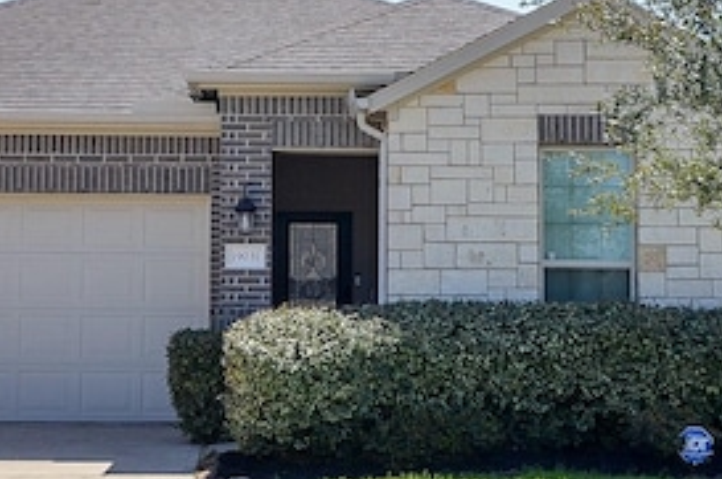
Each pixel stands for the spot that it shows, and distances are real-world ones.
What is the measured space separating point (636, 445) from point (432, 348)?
194cm

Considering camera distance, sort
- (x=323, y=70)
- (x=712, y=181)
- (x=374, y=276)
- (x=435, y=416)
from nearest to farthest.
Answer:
(x=712, y=181) → (x=435, y=416) → (x=323, y=70) → (x=374, y=276)

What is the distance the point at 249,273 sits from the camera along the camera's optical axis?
11401 mm

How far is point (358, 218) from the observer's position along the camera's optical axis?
1343cm

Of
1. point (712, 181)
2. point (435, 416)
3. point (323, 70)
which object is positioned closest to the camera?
point (712, 181)

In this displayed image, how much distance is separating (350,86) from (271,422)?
12.2ft

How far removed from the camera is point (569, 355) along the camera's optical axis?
31.0 feet

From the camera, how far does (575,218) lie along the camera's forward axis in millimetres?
10792

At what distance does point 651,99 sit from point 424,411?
329cm

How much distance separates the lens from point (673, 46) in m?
6.92

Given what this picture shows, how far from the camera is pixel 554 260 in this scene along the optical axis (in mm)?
10738

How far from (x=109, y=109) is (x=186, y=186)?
111 cm

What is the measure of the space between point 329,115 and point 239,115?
0.89 meters

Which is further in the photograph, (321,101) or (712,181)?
(321,101)

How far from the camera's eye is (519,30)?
1068cm

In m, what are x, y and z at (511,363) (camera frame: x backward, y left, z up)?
(-9.39, -1.22, -1.01)

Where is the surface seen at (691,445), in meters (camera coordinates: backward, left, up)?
(-8.98, -2.57, -1.61)

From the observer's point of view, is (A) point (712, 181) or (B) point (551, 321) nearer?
(A) point (712, 181)

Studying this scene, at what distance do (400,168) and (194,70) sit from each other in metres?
2.20

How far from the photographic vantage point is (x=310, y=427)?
898cm

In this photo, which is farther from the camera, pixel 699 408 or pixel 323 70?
pixel 323 70

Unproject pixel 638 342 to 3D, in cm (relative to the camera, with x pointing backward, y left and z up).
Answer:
(-951, -228, -85)

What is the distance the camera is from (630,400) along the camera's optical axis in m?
9.41
